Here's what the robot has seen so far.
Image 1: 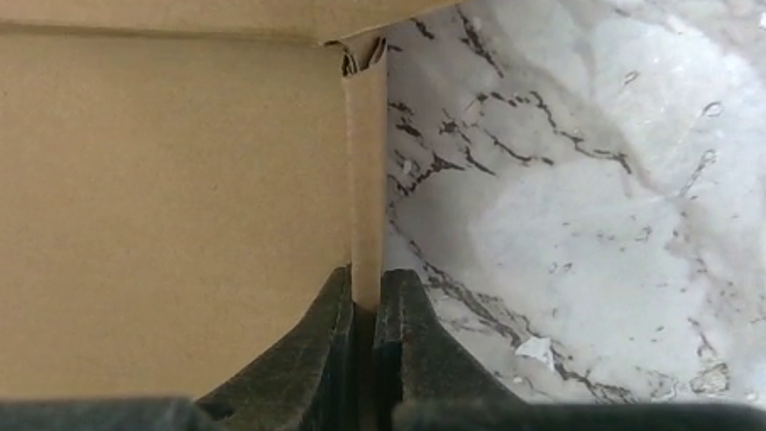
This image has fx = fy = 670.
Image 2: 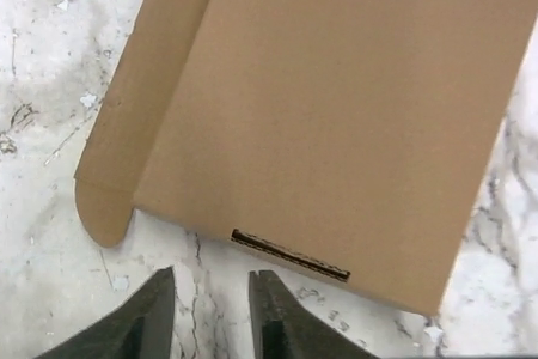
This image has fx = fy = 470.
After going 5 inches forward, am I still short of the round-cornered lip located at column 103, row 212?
no
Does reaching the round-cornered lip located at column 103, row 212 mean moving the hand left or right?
left
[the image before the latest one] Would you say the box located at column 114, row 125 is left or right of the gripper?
left
